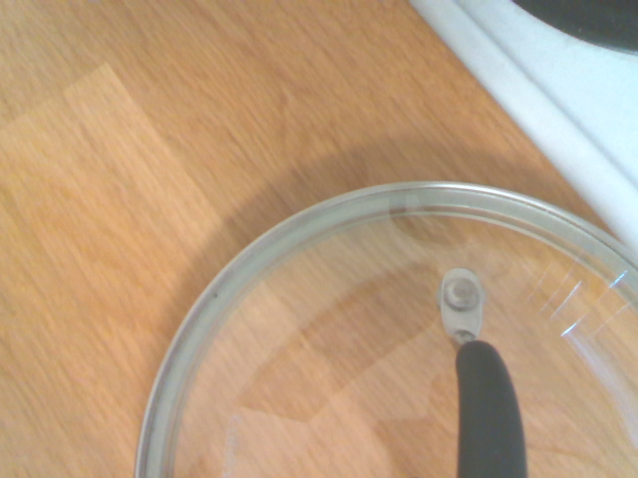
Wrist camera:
Prompt: Under 10 cm from the camera, pixel (174,24)? (yes/no)
Response: no

Prompt: How far from the camera would you say pixel (117,202) is?
Response: ~21 cm

Prompt: What's the camera depth reading for pixel (299,81)?
Response: ~22 cm

Prompt: Is distance camera to pixel (577,186) smaller than 9 cm? (yes/no)
Response: no

Prompt: Range to pixel (118,358)?
Response: ~19 cm

Prompt: How far from the camera would you say pixel (506,111) is?
Response: ~21 cm

